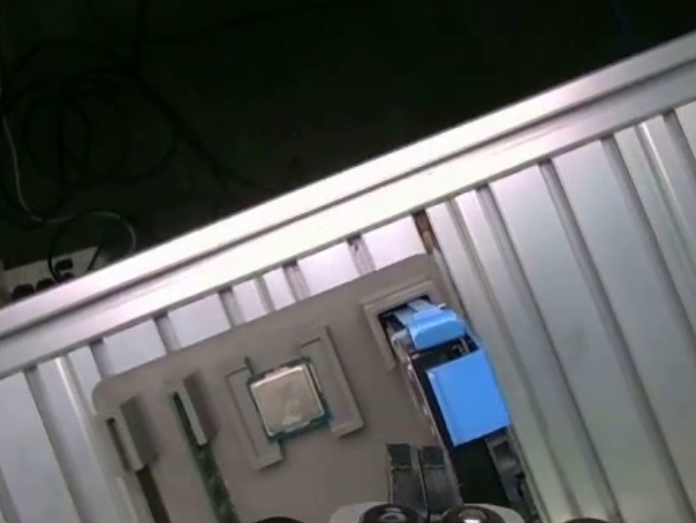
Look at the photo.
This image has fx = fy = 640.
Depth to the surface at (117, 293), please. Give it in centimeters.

37.3

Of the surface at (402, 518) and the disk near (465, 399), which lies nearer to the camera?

surface at (402, 518)

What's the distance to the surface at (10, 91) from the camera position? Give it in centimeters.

120.6

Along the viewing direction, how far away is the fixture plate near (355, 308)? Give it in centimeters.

36.1

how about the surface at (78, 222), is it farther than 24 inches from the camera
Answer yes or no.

yes

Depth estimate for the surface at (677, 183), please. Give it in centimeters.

36.2

